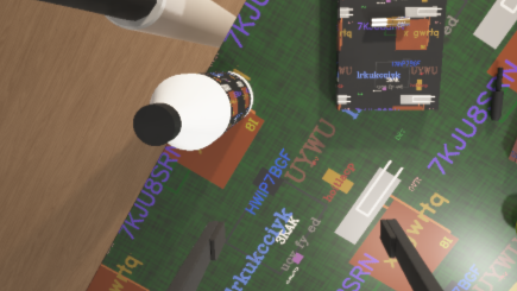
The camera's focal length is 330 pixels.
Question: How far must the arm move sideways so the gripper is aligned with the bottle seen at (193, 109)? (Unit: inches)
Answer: left 3.4in

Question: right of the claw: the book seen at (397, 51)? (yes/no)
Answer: yes

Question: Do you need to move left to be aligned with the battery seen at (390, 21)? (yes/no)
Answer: no

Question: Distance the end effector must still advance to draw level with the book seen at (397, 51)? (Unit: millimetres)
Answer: 272mm

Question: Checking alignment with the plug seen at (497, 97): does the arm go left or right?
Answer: right

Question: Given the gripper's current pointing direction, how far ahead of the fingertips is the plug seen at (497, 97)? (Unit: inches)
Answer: 11.1in

